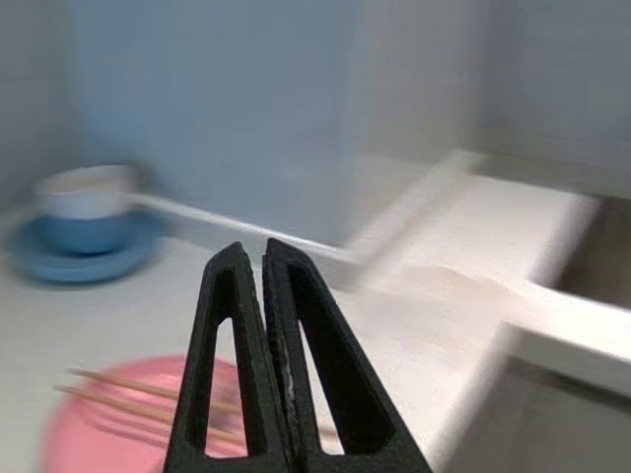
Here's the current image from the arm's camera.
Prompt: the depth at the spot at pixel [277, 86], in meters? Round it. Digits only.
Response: 0.71

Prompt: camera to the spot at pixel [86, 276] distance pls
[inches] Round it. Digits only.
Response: 29

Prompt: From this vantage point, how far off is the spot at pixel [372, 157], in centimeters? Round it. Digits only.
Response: 74

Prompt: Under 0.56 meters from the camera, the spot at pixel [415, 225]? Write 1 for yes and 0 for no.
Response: 0

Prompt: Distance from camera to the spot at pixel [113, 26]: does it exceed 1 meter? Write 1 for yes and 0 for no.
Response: 0

